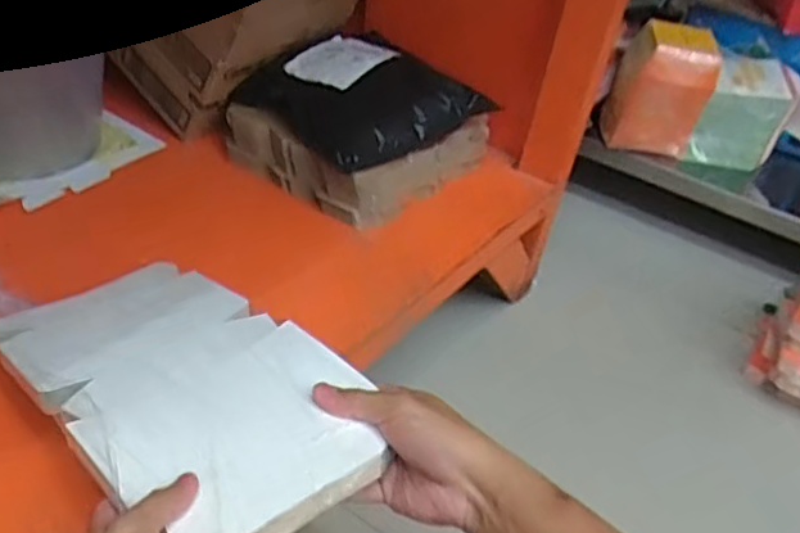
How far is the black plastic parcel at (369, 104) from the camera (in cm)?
89.5
